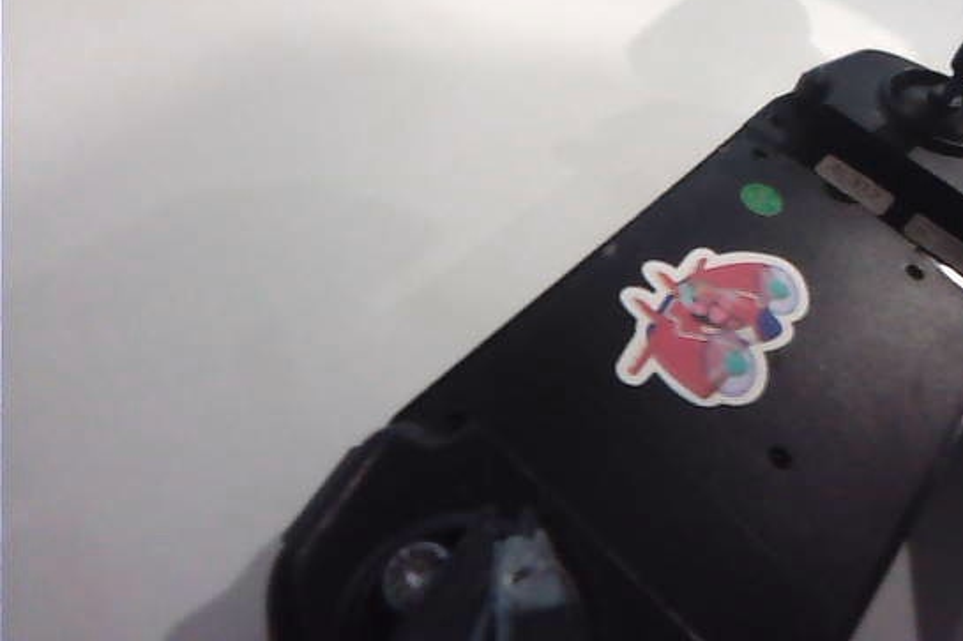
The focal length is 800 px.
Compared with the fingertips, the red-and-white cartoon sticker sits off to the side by 3.8 centimetres right.
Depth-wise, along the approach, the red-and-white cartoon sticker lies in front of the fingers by 7.5 centimetres.
